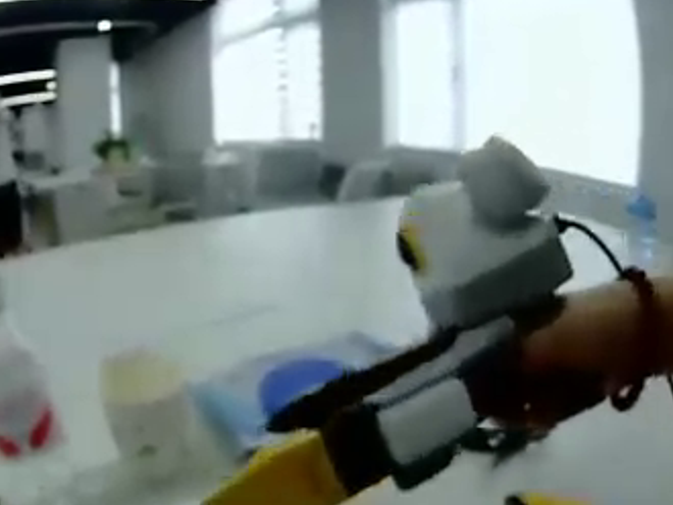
Q1. Which object has the greater depth, the red label @ column 39, row 428 or the paper cup @ column 145, row 412?
A1. paper cup

Q2. Camera-to-surface at column 184, row 45 range? Give it in feet. Leave out the unit.
A2. 15.4

Q3. Order the surface at column 335, row 3 and the surface at column 421, row 406 by distance to the camera: which is closest?
A3. surface at column 421, row 406

Q4. The surface at column 229, row 363 — depth? Give it in feet. Leave out the unit.
A4. 1.4

